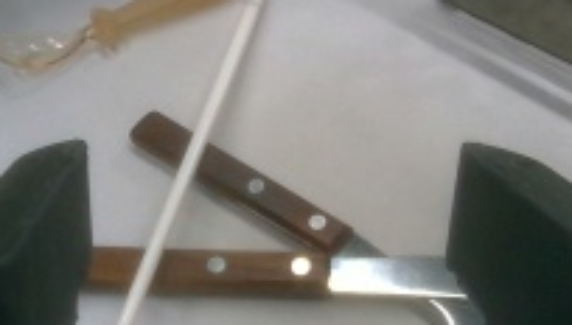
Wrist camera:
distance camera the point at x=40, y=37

About 288 millimetres.

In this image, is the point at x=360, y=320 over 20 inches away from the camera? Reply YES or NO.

NO.

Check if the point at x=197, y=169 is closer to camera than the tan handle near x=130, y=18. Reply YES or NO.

YES.

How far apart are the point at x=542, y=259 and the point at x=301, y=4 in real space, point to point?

About 236 millimetres.

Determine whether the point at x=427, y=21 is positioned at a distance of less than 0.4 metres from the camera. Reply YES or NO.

YES.

